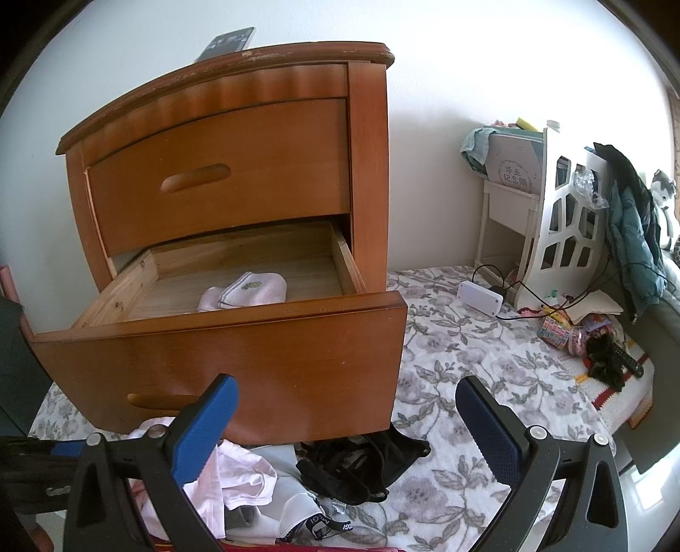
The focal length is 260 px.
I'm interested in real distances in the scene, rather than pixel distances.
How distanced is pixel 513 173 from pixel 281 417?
0.716 metres

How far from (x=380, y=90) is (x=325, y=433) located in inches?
14.32

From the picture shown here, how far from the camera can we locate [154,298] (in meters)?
0.353

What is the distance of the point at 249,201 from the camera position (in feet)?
0.925

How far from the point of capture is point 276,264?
42.0 cm

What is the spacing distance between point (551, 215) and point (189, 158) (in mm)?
702

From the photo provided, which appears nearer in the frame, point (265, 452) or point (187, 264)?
point (265, 452)

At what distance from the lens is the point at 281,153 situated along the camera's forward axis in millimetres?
258

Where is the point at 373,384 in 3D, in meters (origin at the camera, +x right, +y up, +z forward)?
(0.021, -0.062, 0.182)

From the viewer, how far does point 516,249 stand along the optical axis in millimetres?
764

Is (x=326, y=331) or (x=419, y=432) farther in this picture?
(x=419, y=432)

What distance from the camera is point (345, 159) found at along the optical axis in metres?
0.272

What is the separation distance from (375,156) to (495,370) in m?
0.409

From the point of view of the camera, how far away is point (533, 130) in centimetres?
39.4

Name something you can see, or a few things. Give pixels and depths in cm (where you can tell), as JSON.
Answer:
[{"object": "white shelf", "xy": [565, 225]}, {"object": "wooden nightstand", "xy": [238, 140], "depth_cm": 24.1}, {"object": "floral bedspread", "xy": [476, 361], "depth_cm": 43.5}, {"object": "black garment", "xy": [361, 463], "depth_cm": 28.3}]

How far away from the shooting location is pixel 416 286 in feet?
2.199

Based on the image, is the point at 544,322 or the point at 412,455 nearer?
the point at 412,455

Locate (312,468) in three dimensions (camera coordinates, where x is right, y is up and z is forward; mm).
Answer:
(-35, -187, 242)
